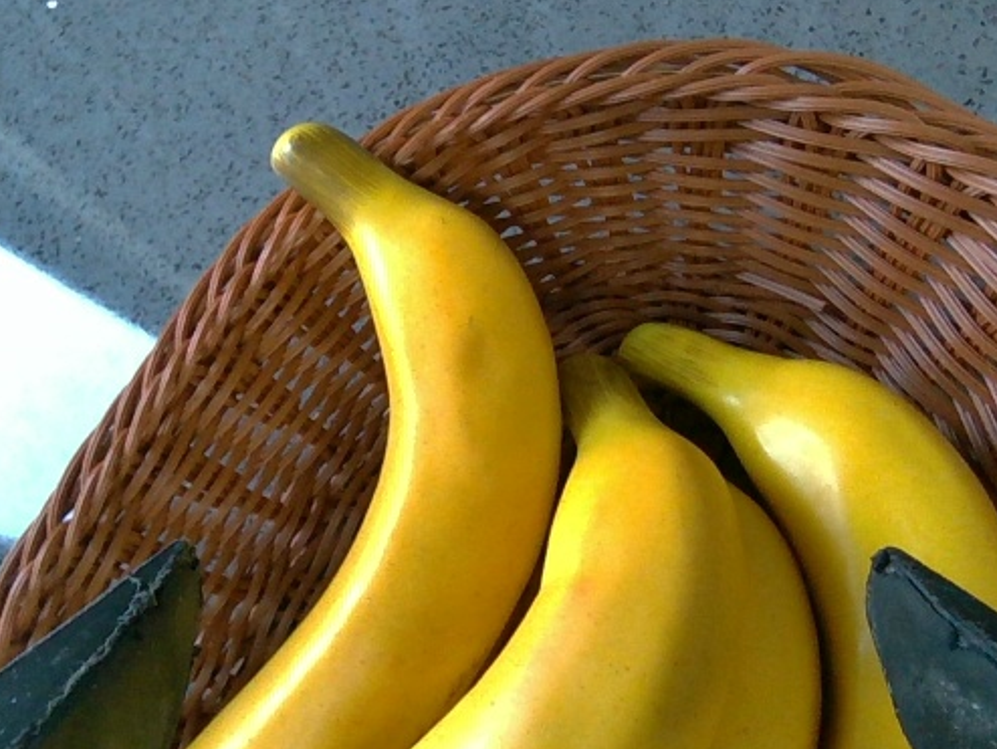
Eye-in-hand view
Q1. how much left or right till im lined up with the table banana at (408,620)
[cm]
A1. 2.0 centimeters left

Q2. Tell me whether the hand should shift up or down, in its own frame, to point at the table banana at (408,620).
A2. down

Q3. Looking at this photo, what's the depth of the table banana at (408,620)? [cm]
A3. ~15.7 centimeters

